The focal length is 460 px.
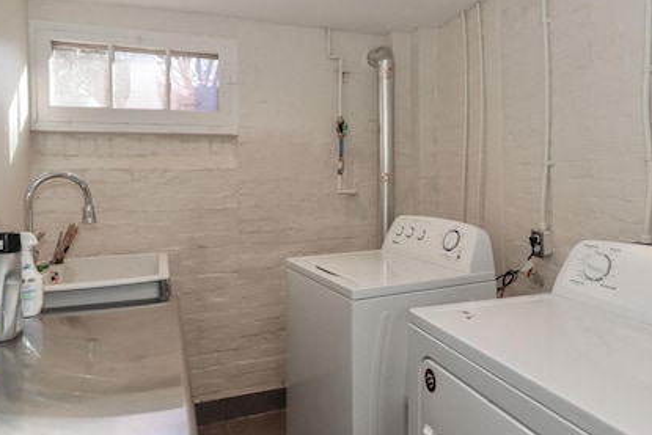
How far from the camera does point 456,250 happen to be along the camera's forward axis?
73.4 inches

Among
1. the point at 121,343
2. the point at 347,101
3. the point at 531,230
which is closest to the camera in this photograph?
the point at 121,343

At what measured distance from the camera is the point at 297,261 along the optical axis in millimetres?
2101

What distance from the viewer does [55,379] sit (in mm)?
1112

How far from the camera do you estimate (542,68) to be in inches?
73.7

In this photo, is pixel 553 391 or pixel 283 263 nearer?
pixel 553 391

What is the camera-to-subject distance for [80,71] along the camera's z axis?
2.37 m

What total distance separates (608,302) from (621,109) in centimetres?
74

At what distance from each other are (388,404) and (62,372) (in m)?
1.07

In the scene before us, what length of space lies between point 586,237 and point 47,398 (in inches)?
69.1

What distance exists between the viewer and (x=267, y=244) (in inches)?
105

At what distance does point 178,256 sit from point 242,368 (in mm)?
728

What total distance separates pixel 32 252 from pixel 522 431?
5.00ft

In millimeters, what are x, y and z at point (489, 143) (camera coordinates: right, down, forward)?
(829, -376, 2249)

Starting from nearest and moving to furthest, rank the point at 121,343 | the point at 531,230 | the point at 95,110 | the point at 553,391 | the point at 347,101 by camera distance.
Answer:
the point at 553,391 → the point at 121,343 → the point at 531,230 → the point at 95,110 → the point at 347,101

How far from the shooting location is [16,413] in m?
0.95

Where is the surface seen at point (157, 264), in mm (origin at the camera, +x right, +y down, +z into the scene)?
(-780, 212, 2239)

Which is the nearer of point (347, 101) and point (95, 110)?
point (95, 110)

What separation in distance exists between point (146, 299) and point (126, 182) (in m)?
0.85

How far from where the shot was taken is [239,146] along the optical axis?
259 cm

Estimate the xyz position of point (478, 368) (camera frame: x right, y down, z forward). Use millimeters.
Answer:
(347, 337, 1046)

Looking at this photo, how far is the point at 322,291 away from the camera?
1844mm

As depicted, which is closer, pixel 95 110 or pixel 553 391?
pixel 553 391
